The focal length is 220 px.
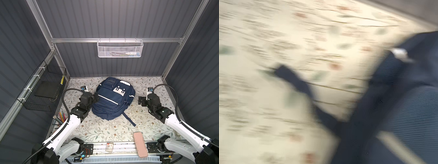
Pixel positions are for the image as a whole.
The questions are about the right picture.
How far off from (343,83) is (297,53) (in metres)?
0.10

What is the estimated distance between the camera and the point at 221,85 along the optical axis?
363 mm

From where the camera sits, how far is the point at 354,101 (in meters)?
0.36

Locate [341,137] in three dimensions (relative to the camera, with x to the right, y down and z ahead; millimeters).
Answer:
(22, 73, 317)

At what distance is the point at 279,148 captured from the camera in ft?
1.05

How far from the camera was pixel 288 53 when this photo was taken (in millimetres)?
403

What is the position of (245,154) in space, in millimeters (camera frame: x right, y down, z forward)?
(-99, 85, 316)

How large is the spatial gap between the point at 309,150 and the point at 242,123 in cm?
9.7

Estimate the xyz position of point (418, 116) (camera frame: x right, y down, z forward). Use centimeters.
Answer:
(10.0, 3.6, 22.6)

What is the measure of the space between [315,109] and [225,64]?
15.2cm

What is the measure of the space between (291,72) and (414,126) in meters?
0.23

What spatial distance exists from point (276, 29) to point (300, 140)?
20.1 cm

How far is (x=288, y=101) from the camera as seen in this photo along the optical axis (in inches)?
14.04

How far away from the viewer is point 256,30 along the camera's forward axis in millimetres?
421

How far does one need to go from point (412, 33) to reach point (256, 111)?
33.6 centimetres

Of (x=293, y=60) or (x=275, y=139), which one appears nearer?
(x=275, y=139)

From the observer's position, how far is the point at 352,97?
36.7 centimetres

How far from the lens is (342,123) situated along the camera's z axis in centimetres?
34.3

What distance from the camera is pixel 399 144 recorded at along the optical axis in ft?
0.68
